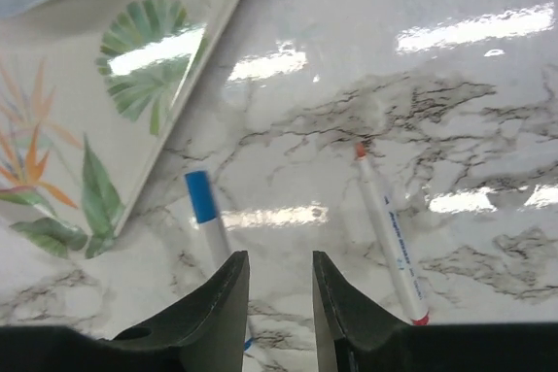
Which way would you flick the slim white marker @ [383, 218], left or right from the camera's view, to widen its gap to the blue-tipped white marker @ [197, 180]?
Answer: right
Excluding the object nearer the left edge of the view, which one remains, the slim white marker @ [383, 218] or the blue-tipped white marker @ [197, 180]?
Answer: the slim white marker
